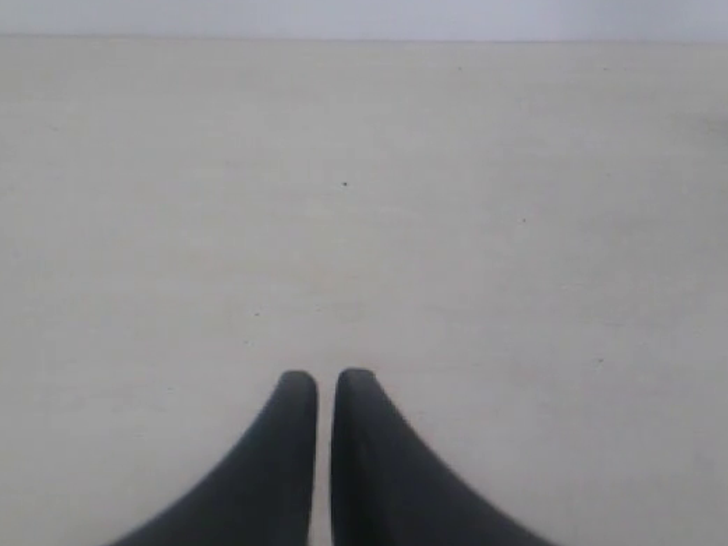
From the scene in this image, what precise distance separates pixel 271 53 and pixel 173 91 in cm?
9.9

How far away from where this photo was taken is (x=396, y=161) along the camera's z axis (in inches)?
18.35

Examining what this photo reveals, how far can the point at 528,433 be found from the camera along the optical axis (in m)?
0.31

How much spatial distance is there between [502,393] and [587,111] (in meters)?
0.28

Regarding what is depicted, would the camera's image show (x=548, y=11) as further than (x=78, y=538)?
Yes

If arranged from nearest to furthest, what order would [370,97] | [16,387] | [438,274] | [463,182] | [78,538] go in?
[78,538] < [16,387] < [438,274] < [463,182] < [370,97]

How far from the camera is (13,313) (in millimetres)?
356

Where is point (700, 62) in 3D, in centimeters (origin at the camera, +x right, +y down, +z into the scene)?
(27.4, -17.2, 57.7)

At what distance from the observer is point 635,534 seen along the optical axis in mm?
275

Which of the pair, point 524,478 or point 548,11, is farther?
point 548,11

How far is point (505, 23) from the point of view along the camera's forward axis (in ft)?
1.94

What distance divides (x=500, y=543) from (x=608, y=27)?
1.997ft

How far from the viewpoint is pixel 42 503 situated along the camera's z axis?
0.28 m

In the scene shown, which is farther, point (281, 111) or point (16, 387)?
point (281, 111)

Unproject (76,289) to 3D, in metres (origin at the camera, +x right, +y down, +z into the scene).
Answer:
(-0.157, 0.009, 0.370)

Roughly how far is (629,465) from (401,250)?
0.538ft

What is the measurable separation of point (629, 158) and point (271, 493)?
0.45m

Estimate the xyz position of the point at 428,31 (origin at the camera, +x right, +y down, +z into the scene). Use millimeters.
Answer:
(55, -208, 592)

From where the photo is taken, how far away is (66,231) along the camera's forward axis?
0.41m

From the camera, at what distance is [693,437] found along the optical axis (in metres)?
0.31

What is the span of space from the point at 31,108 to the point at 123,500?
35.3cm

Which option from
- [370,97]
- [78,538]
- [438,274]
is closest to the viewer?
[78,538]

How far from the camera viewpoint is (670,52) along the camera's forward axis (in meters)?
0.59
